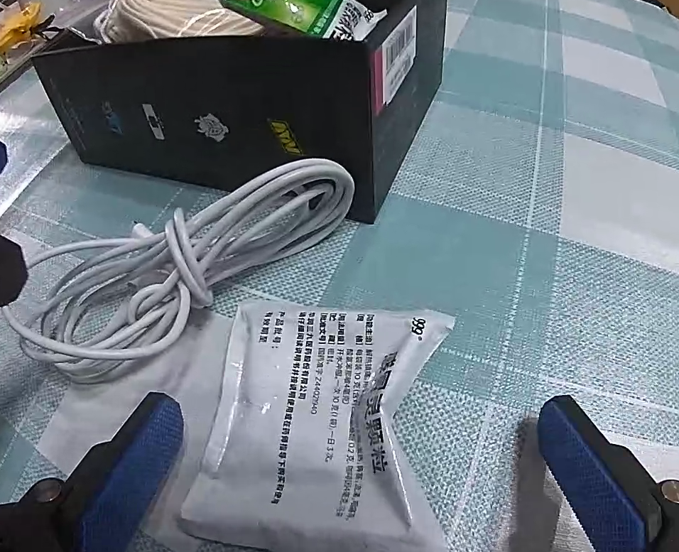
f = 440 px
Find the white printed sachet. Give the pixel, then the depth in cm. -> (332, 433), 11.7 cm
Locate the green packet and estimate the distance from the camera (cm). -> (297, 7), 13.6 cm
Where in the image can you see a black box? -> (226, 121)
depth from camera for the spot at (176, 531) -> 10.4 cm
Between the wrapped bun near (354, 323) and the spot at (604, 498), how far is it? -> I don't see the wrapped bun anywhere in the frame.
